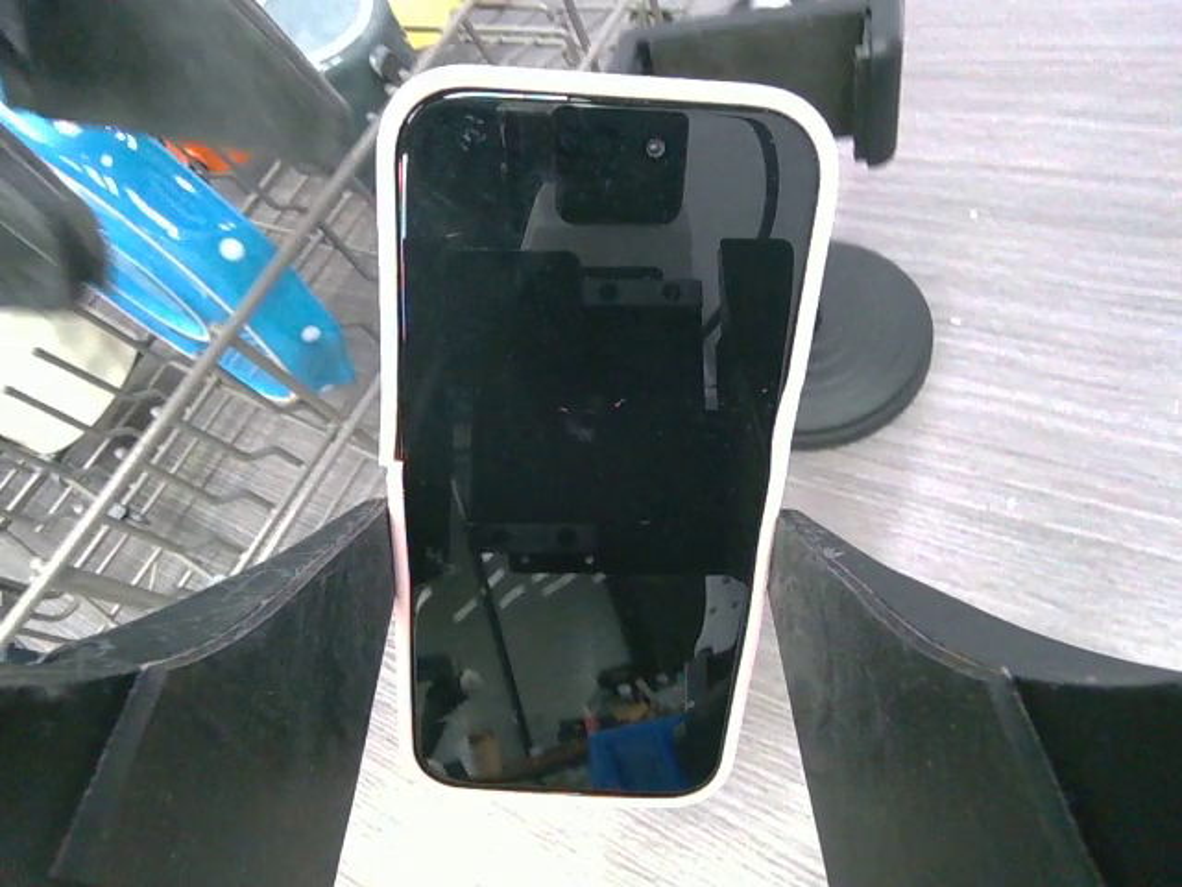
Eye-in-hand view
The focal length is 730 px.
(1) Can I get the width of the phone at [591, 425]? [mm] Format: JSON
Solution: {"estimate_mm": 76}
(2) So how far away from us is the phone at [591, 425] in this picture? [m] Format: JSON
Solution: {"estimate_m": 0.135}
